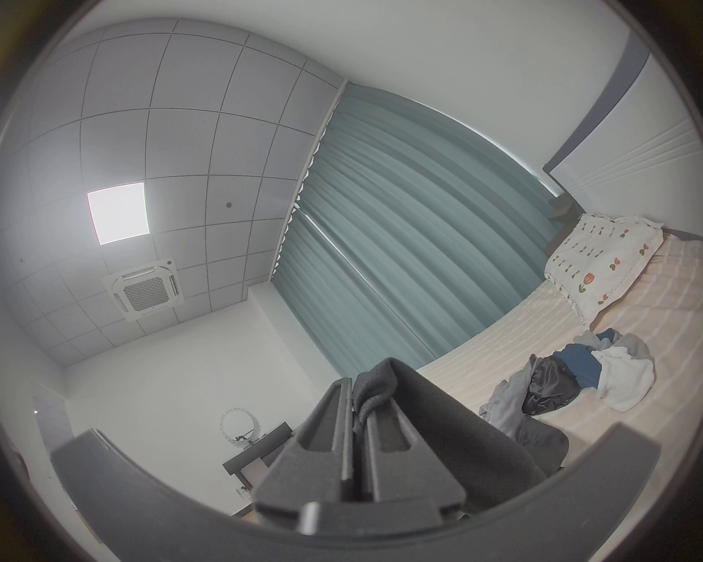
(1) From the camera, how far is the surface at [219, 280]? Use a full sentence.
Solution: The surface at [219, 280] is at a depth of 254.2 cm.
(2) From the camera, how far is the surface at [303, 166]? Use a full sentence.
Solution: The surface at [303, 166] is at a depth of 211.9 cm.
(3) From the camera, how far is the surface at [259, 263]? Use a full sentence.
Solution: The surface at [259, 263] is at a depth of 292.5 cm.
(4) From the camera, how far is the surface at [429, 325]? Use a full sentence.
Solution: The surface at [429, 325] is at a depth of 173.2 cm.
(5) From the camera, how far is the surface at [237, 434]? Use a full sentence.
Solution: The surface at [237, 434] is at a depth of 191.8 cm.
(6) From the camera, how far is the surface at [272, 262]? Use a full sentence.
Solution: The surface at [272, 262] is at a depth of 317.4 cm.
